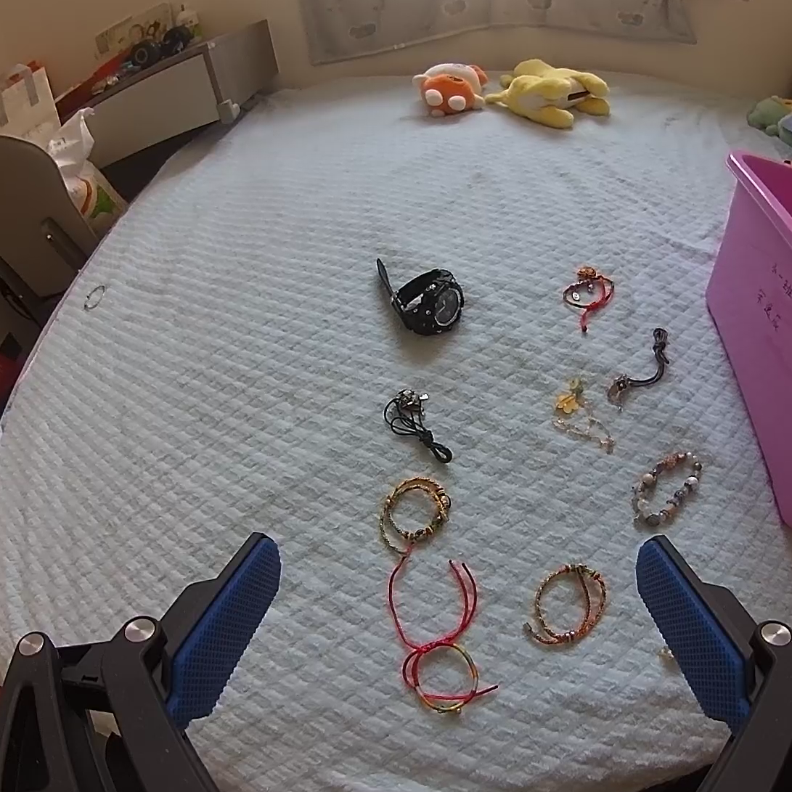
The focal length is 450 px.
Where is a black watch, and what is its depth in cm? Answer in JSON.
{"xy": [428, 302], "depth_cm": 41.4}
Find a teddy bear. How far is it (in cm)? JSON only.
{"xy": [537, 92], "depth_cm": 70.2}
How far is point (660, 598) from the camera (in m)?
0.100
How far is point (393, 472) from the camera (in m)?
0.360
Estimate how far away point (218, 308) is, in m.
0.483
